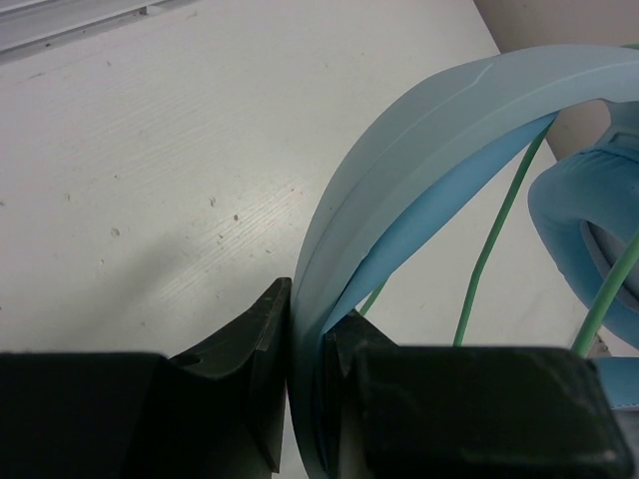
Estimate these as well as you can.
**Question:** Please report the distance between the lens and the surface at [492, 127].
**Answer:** Around 94 mm.

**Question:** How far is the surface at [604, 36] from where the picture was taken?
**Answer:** 575 mm or so.

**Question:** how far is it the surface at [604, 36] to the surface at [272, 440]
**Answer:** Estimated: 741 mm.

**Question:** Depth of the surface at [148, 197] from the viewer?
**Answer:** Approximately 352 mm.

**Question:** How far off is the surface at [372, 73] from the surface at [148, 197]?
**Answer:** The distance is about 317 mm.

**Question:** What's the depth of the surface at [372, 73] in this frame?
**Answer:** That's 495 mm.

